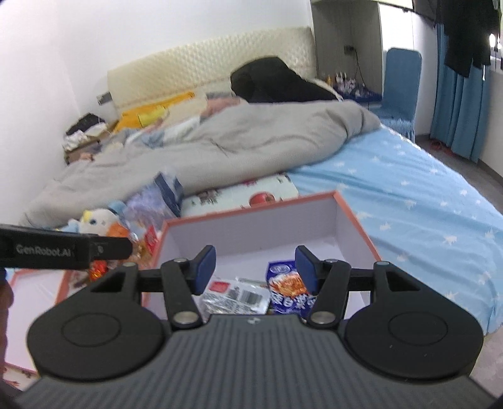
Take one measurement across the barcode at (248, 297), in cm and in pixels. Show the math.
Physical size: about 3.3 cm
Endpoints: (240, 295), (260, 301)
Apparent size = sqrt((260 - 240)^2 + (301 - 295)^2) = 21 px
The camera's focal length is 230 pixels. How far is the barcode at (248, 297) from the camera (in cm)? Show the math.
Depth = focal length * physical size / apparent size = 230 * 3.3 / 21 = 36.1 cm
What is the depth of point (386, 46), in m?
1.303
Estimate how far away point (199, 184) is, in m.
0.665
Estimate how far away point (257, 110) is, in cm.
88.7
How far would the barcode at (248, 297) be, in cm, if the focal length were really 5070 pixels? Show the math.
Depth = focal length * physical size / apparent size = 5070 * 3.3 / 21 = 796.7 cm
